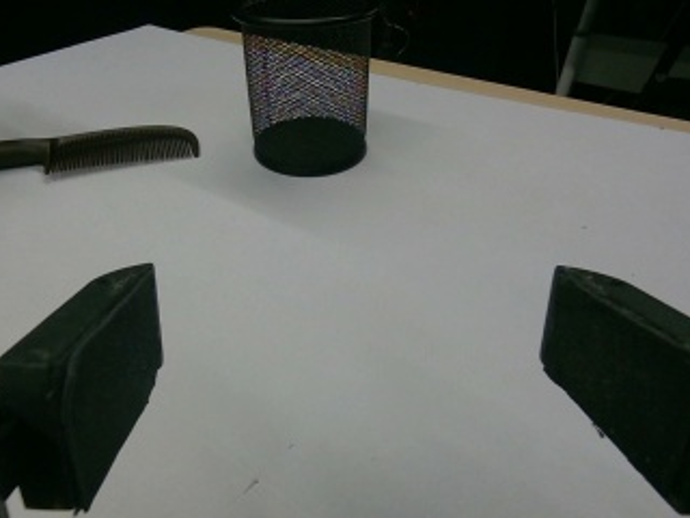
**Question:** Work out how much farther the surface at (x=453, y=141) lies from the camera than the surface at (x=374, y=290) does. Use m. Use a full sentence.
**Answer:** Taking the surface at (x=374, y=290) as the reference, the surface at (x=453, y=141) is farther away by 0.124 metres.

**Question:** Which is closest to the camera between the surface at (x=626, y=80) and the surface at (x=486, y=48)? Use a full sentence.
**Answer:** The surface at (x=626, y=80) and the surface at (x=486, y=48) differ in depth, and the closer of them is the surface at (x=626, y=80).

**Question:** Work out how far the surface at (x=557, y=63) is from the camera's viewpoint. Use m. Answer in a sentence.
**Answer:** The distance from the camera to the surface at (x=557, y=63) comes out to 1.566 metres.

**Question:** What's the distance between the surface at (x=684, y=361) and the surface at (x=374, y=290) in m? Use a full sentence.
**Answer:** The real-world distance between the surface at (x=684, y=361) and the surface at (x=374, y=290) is approximately 0.170 metres.

